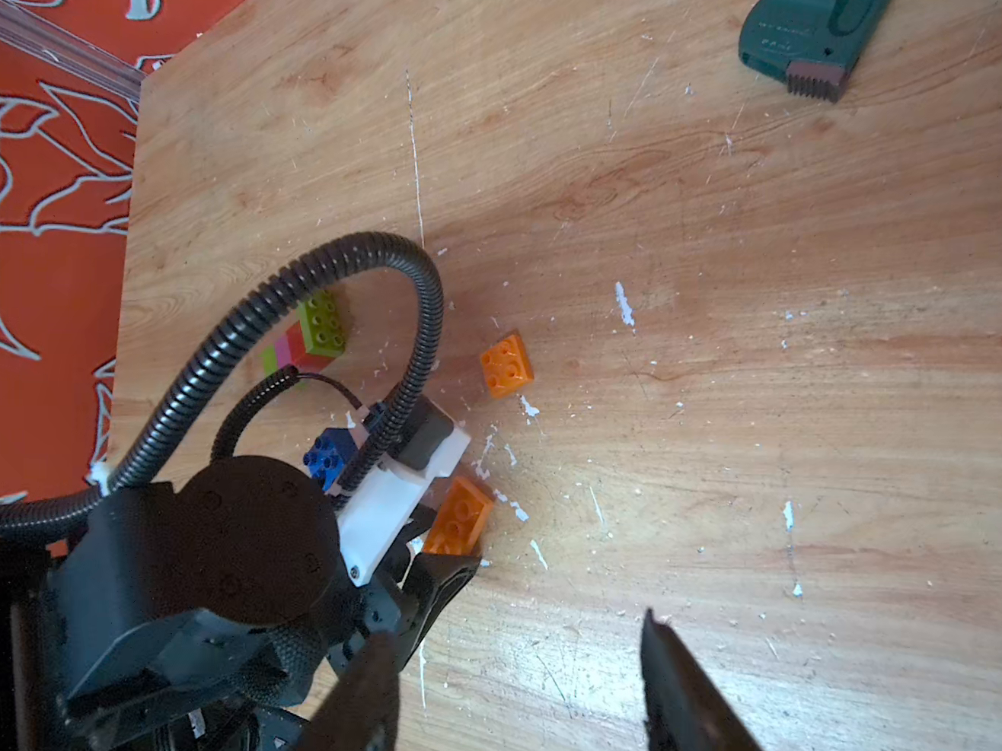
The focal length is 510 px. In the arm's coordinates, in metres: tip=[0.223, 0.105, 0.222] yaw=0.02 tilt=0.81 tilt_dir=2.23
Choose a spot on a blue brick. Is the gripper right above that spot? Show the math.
Blue brick: pixel (327, 456)
Where the gripper would land: (735, 524)
Offset right in the picture ~ -0.253 m
Offset up in the picture ~ 0.032 m
Picture right, in the arm's axes = (cos(yaw), sin(yaw)) = (cos(0.02), sin(0.02)) = (1.000, 0.020)
Picture up, in the arm's axes = (-sin(yaw), cos(yaw)) = (-0.020, 1.000)
Move = offset right * picture right + offset up * picture up = -0.253 * (1.000, 0.020) + 0.032 * (-0.020, 1.000) = (-0.254, 0.027) m
New position = tip + move = (0.223, 0.105) + (-0.254, 0.027) = (-0.031, 0.132) m
Distance to move = sqrt((-0.254)**2 + 0.027**2) = 0.255 m
Lined up (within 0.02 m)? 0.255 >= 0.02, so no
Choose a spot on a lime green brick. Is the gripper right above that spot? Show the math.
Lime green brick: pixel (323, 322)
Where the gripper would land: (735, 524)
Offset right in the picture ~ -0.320 m
Offset up in the picture ~ 0.136 m
Picture right, in the arm's axes = (cos(yaw), sin(yaw)) = (cos(0.02), sin(0.02)) = (1.000, 0.020)
Picture up, in the arm's axes = (-sin(yaw), cos(yaw)) = (-0.020, 1.000)
Move = offset right * picture right + offset up * picture up = -0.320 * (1.000, 0.020) + 0.136 * (-0.020, 1.000) = (-0.323, 0.130) m
New position = tip + move = (0.223, 0.105) + (-0.323, 0.130) = (-0.100, 0.235) m
Distance to move = sqrt((-0.323)**2 + 0.130**2) = 0.348 m
Lined up (within 0.02 m)? 0.348 >= 0.02, so no
